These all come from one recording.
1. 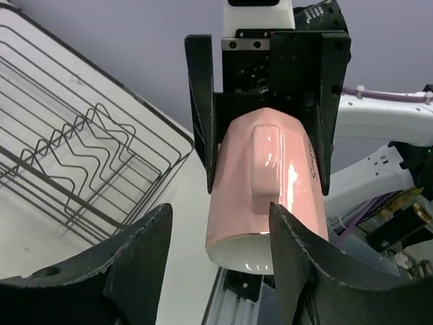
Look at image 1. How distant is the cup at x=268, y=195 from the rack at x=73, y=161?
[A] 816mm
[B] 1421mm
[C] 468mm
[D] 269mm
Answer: [C] 468mm
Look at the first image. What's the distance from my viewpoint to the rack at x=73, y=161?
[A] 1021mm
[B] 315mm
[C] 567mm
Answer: [C] 567mm
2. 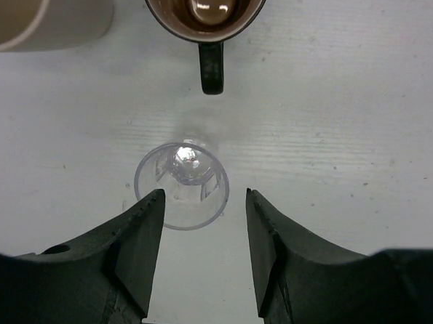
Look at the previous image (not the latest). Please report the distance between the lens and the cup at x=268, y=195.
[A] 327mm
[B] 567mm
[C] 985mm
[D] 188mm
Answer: [D] 188mm
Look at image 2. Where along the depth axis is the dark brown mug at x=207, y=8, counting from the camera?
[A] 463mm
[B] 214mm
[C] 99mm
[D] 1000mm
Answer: [B] 214mm
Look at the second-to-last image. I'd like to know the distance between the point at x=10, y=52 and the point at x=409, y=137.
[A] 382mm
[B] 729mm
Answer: [B] 729mm
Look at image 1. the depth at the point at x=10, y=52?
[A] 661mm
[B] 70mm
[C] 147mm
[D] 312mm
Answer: [A] 661mm
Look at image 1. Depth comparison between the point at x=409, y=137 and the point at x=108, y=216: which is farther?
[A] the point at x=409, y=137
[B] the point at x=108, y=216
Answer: [B] the point at x=108, y=216
